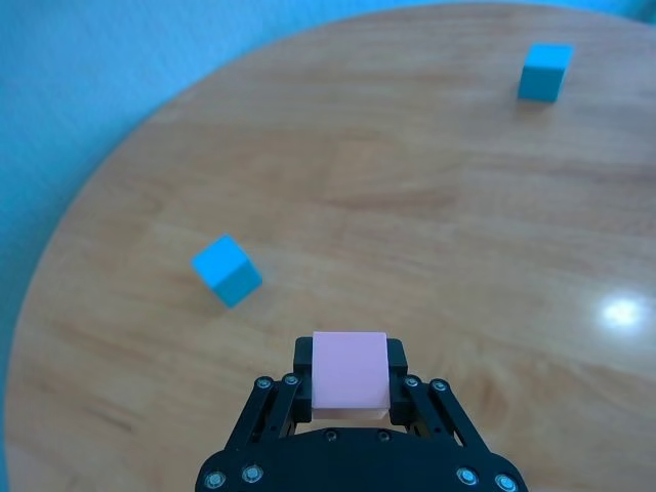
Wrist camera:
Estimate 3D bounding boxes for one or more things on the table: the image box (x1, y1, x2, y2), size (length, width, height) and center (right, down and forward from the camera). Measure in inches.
blue cube: [192, 235, 262, 308], [1.2, 1.2, 1.2], [-2.6, 0.8, 10.8] in

